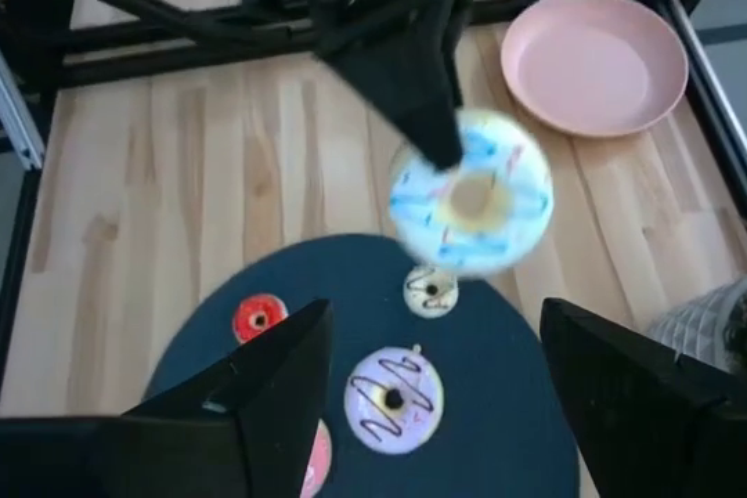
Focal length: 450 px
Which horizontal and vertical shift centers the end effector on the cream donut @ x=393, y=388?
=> 2 cm left; 19 cm down
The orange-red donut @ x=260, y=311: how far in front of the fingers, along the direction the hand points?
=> 27 cm
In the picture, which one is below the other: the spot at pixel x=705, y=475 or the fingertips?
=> the spot at pixel x=705, y=475
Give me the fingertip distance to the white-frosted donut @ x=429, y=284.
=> 30 cm
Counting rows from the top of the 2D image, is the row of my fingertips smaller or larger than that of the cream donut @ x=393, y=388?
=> smaller
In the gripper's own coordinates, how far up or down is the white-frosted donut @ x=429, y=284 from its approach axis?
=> 12 cm down
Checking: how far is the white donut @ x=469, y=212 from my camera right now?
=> 23 cm
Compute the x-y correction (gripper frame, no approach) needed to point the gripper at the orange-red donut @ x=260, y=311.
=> 14 cm left; 14 cm down
